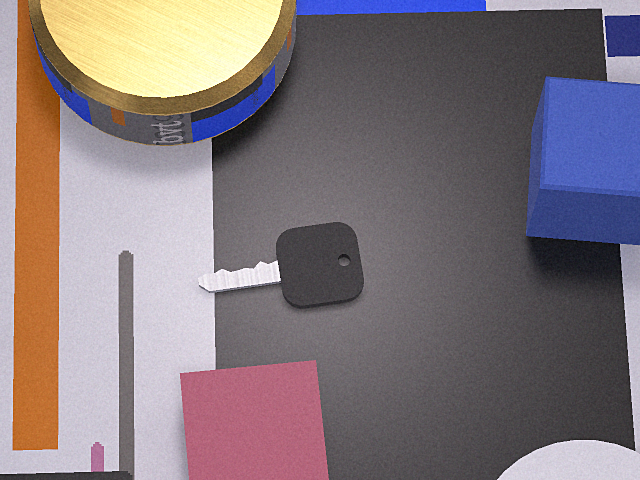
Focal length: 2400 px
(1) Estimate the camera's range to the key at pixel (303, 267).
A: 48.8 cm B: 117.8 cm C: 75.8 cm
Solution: C
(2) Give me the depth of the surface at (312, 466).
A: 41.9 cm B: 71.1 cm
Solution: B
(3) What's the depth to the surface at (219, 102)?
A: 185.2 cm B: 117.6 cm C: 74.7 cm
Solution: C
